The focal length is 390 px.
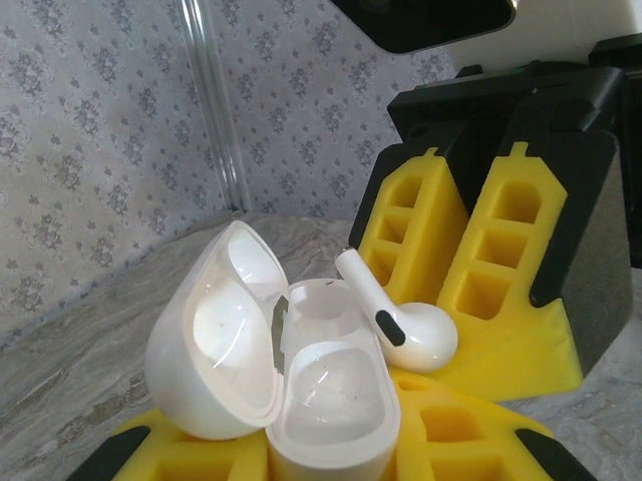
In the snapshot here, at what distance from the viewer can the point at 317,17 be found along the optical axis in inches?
24.80

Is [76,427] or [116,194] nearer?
[76,427]

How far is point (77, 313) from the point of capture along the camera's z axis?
1.712 ft

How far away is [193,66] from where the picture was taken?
747 mm

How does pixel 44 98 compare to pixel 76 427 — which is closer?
pixel 76 427

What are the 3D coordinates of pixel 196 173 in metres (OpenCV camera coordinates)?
(-0.244, -0.133, 0.781)

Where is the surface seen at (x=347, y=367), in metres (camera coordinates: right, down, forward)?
(0.005, 0.022, 0.070)

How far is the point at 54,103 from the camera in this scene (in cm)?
53.0

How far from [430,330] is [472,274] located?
0.74 inches

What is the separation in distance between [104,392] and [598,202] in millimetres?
442

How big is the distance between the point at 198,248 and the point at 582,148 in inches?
24.85

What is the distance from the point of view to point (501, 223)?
89 millimetres

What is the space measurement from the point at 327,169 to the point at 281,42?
236 mm

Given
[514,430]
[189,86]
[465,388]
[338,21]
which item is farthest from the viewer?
[189,86]

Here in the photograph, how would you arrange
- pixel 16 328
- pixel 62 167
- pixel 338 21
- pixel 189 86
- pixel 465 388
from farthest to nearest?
pixel 189 86 > pixel 338 21 > pixel 62 167 > pixel 16 328 > pixel 465 388

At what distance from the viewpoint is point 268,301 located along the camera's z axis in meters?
0.083

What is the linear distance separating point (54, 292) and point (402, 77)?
0.602 metres

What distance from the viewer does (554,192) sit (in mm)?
84

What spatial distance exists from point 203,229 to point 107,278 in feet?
0.598

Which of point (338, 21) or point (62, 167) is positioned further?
point (338, 21)

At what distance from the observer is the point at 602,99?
0.086m

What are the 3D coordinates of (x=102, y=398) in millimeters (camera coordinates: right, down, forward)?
(-212, 155, 382)

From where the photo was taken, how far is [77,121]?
1.838 feet
